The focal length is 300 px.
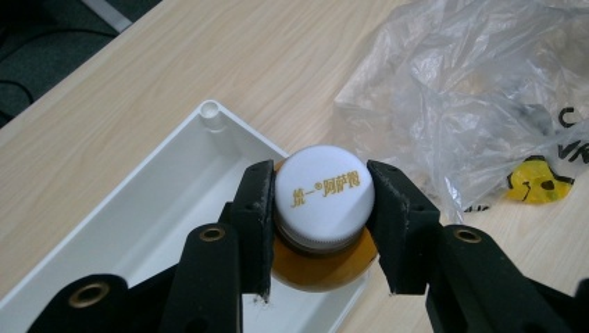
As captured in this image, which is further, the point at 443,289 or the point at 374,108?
the point at 374,108

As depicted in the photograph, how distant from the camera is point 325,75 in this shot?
0.371 m

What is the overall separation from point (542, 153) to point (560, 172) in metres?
0.028

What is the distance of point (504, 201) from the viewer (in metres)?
0.307

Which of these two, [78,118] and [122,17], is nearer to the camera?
[78,118]

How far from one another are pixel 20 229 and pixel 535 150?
1.712ft

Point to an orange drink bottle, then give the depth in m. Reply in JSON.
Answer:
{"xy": [324, 190], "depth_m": 0.089}

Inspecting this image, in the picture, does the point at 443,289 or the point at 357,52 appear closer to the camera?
the point at 443,289

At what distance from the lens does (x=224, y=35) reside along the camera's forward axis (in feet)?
1.309

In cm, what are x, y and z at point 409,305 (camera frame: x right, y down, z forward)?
(10.7, 13.0, 27.7)

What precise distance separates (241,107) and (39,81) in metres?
1.314

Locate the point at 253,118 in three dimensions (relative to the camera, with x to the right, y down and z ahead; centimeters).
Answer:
(-4.6, -5.5, 35.4)

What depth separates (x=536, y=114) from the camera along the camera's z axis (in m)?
0.294

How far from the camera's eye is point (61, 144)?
0.350 meters

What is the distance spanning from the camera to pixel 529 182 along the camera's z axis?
0.287 m

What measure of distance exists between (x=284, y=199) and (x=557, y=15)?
0.380 meters

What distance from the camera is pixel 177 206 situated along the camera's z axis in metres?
0.316

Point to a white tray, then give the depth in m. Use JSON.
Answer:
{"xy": [167, 201], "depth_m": 0.307}

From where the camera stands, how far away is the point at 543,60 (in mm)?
334
